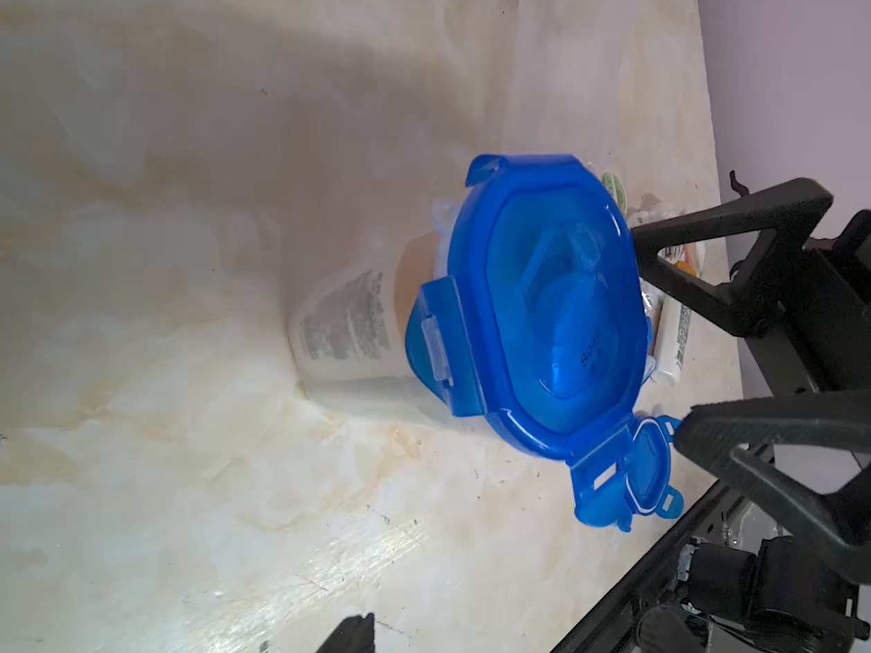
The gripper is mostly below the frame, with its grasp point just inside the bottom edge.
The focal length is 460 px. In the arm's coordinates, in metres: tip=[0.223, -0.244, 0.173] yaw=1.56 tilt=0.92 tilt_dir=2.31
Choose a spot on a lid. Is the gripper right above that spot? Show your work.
Lid: at (528, 328)
Where the gripper would land: (259, 527)
Gap right in the image ≈ 0.025 m
Gap up in the image ≈ 0.066 m
Image right, in the arm's axes = (cos(yaw), sin(yaw)) = (cos(1.56), sin(1.56)) = (0.011, 1.000)
Image up, in the arm's axes = (-sin(yaw), cos(yaw)) = (-1.000, 0.011)
Move = gap right × image right + gap up × image up = 0.025 × (0.011, 1.000) + 0.066 × (-1.000, 0.011) = (-0.066, 0.026) m
Goal = tip + move = (0.223, -0.244) + (-0.066, 0.026) = (0.157, -0.218) m
Distance to move = √((-0.066)² + 0.026²) = 0.071 m
Lined up (within 0.02 m)? 0.071 ≥ 0.02, so no
